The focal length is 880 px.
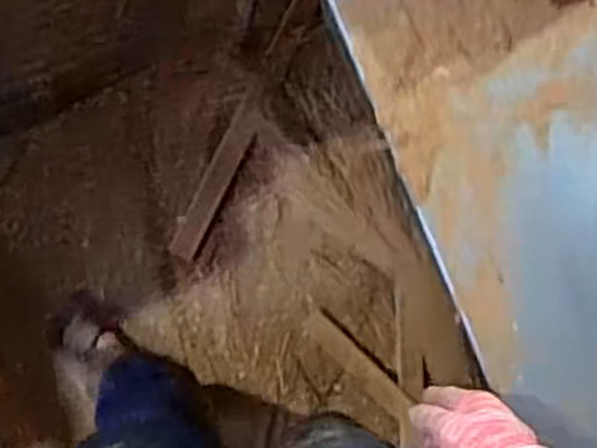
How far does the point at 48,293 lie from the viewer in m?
1.372

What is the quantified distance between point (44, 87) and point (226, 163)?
11.94 inches

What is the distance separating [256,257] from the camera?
1.419m

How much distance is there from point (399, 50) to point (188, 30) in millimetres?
642

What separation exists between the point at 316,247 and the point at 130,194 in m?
0.310

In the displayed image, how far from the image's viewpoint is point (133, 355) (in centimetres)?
137.5

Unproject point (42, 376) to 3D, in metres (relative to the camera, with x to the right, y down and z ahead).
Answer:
(-0.403, 0.240, 1.358)

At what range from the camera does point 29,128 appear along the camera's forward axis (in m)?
1.379

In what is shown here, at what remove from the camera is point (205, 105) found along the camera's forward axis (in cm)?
139.6

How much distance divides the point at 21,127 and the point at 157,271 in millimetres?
307

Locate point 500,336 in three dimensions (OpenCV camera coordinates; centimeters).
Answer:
(18.6, 10.4, 81.5)

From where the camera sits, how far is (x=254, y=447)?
1.387 m

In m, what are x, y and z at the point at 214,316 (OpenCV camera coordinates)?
(-0.135, 0.148, 1.402)

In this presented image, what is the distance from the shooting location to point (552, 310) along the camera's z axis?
823 millimetres

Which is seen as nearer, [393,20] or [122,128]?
[393,20]

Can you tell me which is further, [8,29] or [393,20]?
[8,29]

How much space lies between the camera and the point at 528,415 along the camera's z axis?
81.0cm

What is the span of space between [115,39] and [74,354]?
487 mm

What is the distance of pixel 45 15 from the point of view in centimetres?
135.8

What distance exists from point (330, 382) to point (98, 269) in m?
0.413

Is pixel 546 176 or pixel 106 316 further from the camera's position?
pixel 106 316
